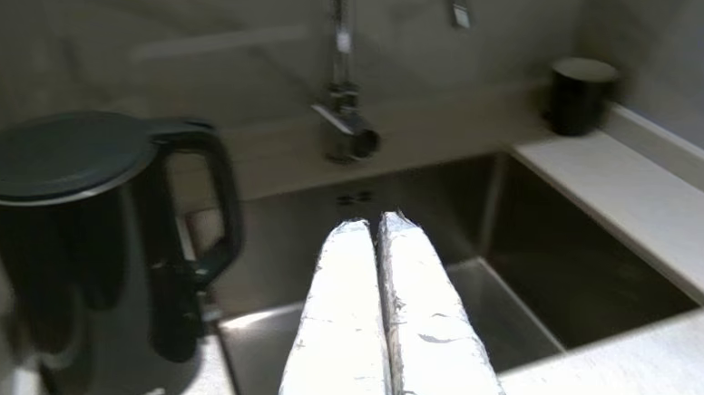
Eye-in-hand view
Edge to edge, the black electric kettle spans 19 centimeters.
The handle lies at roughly 44 centimeters from the camera.
